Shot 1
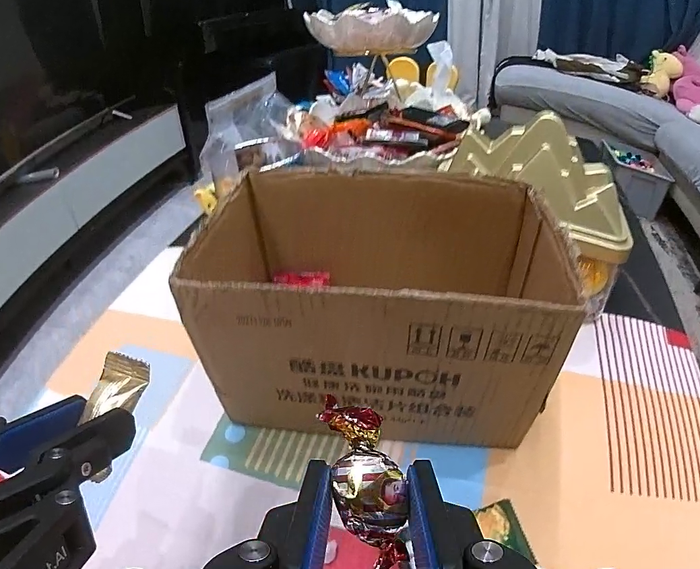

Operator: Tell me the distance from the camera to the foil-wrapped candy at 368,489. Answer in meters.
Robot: About 0.10 m.
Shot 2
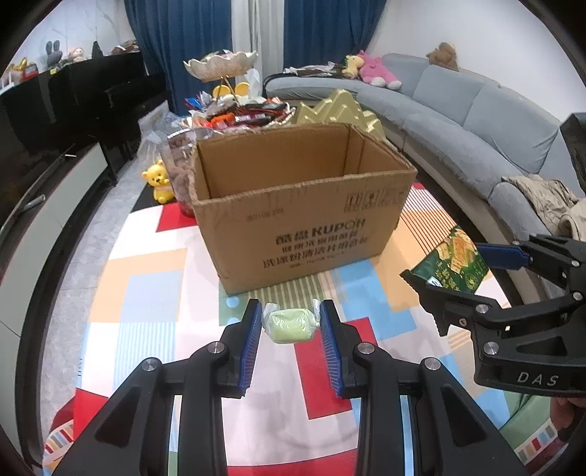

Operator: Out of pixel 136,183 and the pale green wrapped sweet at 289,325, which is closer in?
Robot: The pale green wrapped sweet at 289,325 is nearer.
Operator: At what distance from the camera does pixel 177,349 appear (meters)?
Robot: It's 0.23 m away.
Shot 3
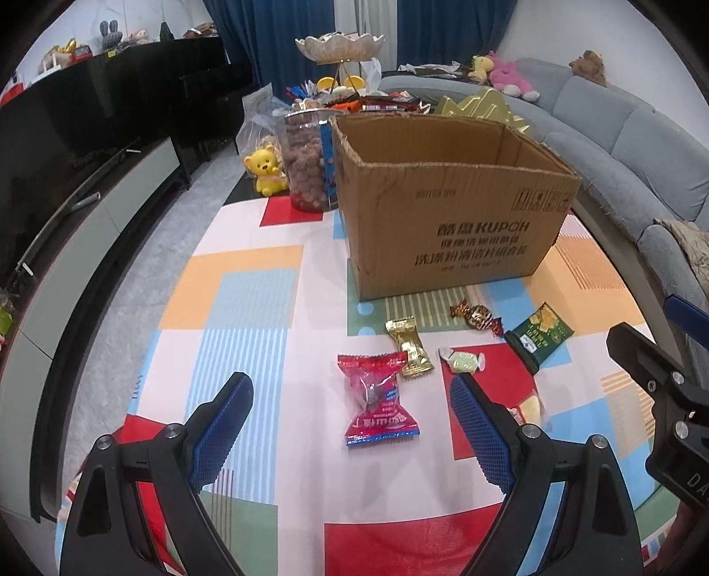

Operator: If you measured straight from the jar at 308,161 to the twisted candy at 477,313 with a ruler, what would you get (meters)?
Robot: Best guess: 0.28 m.
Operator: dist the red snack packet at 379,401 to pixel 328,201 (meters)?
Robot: Around 0.30 m.
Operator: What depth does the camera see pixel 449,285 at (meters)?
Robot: 0.28 m, roughly.
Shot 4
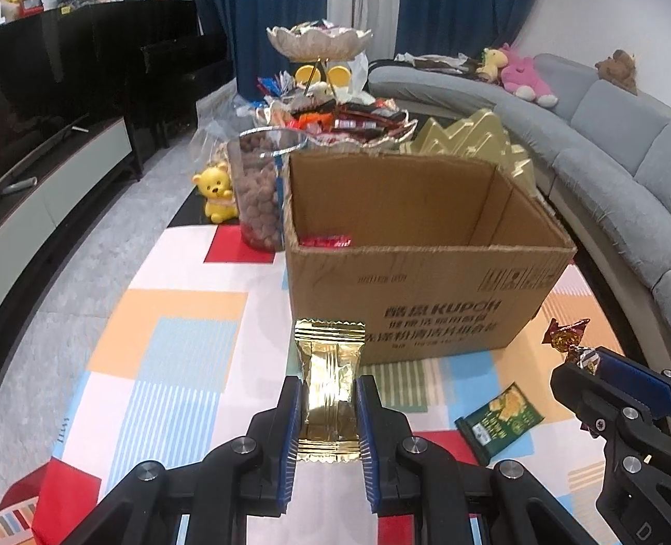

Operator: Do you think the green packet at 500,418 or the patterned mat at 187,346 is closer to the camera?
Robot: Looks like the green packet.
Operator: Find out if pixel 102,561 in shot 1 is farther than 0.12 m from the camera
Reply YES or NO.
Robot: YES
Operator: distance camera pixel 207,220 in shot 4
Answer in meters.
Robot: Depth: 0.47 m.
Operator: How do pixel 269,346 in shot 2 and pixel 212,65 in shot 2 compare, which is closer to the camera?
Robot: I'd say pixel 269,346 in shot 2.
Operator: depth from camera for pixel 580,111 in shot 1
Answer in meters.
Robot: Somewhere near 1.50 m.
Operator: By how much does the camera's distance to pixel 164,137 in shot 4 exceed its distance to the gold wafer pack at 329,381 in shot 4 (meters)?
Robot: My estimate is 1.67 m.
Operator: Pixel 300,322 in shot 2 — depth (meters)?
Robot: About 0.11 m.
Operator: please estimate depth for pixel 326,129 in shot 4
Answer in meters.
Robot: Close to 0.47 m.
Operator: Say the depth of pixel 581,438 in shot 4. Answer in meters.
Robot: 0.23 m from the camera.
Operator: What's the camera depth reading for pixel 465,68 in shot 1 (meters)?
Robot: 2.22 m or so.
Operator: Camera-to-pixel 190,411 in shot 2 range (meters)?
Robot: It's roughly 0.05 m from the lens.
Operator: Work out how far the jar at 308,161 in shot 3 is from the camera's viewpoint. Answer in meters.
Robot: Close to 0.33 m.
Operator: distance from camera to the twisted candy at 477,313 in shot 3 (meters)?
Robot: That's 0.25 m.
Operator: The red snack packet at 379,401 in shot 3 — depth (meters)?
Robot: The camera is 0.19 m from the red snack packet at 379,401 in shot 3.
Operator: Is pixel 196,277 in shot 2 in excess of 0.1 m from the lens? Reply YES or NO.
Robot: YES
